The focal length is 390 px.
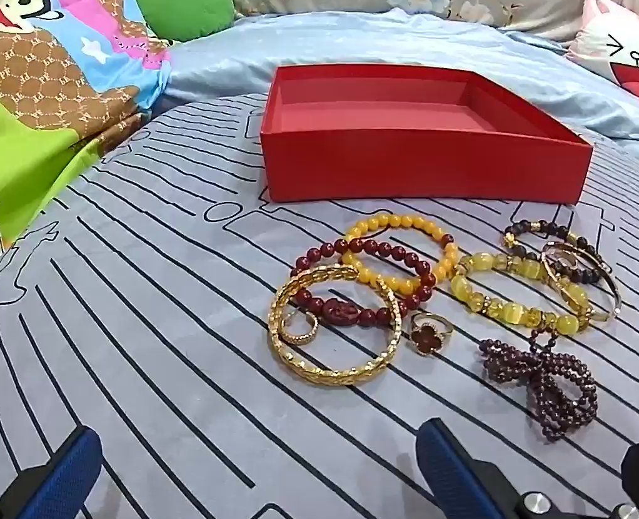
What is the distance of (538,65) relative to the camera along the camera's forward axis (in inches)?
25.97

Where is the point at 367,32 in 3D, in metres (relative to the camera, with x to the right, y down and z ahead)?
(0.132, -0.537, 0.796)

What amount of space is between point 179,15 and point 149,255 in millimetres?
1052

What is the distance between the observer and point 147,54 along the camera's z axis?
0.59 meters

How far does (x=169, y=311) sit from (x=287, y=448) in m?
0.10

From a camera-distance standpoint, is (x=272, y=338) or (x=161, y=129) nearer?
(x=272, y=338)

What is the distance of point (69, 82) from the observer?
0.41 meters

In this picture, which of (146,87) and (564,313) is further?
(146,87)

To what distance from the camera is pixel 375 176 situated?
23.9 cm

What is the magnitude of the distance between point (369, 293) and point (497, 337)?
0.07m

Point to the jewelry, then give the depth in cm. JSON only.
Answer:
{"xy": [430, 337], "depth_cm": 15.8}

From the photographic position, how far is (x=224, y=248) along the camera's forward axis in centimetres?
21.7

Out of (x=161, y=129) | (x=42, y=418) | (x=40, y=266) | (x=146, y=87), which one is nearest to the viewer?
(x=42, y=418)

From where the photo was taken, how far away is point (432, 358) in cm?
15.8

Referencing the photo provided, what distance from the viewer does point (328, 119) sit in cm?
38.0

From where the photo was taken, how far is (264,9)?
1.12 m

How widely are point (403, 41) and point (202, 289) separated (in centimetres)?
72.2

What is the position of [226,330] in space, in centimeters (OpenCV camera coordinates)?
(-4.3, 3.2, 17.1)
